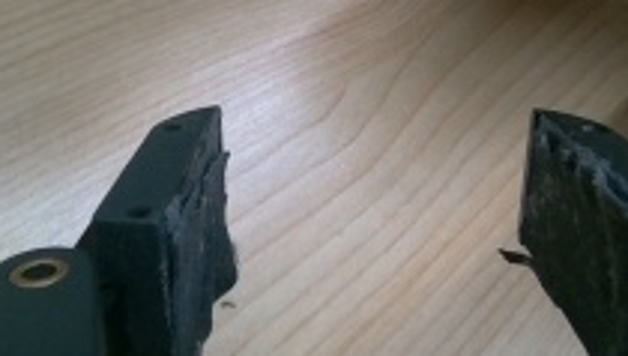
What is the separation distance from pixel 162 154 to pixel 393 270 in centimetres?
9.2

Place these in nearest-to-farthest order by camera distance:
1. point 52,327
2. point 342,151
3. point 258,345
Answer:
point 52,327, point 258,345, point 342,151

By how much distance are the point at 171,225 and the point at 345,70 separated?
116 millimetres

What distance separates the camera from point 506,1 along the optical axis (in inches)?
8.64

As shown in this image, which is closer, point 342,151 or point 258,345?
point 258,345

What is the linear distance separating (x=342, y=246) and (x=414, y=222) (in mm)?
23

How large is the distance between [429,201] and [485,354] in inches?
1.65

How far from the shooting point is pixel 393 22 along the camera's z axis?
0.648 feet

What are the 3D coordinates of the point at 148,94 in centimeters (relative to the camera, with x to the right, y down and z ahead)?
(-4.1, -2.1, 16.1)

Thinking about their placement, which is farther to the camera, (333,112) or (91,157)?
(333,112)

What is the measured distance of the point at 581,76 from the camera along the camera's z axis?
8.61 inches

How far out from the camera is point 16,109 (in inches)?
5.83

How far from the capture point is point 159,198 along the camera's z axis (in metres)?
0.077

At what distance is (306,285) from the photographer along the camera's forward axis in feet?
0.516

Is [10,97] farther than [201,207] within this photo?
Yes

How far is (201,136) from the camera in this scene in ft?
0.311

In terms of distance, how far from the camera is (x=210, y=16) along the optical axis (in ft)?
0.575

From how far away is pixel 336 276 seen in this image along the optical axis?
16.1 cm

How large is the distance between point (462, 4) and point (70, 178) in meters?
0.135

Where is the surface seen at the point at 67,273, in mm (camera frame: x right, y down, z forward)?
(-27, 10, 70)

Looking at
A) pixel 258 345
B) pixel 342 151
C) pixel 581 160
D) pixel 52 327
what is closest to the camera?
pixel 52 327

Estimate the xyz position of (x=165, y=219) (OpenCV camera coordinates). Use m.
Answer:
(-0.017, 0.005, 0.075)

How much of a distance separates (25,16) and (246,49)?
56 millimetres
